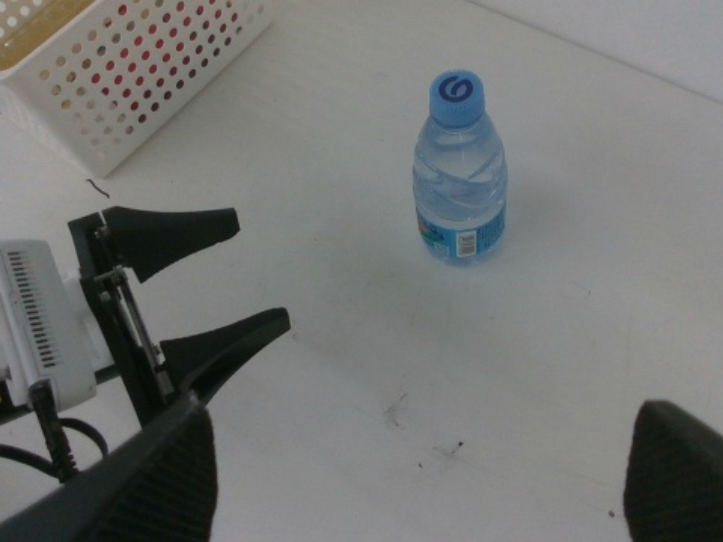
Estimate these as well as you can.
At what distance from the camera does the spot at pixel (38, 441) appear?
0.499 meters
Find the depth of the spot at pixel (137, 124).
0.604 meters
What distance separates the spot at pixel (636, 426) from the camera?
0.112 meters
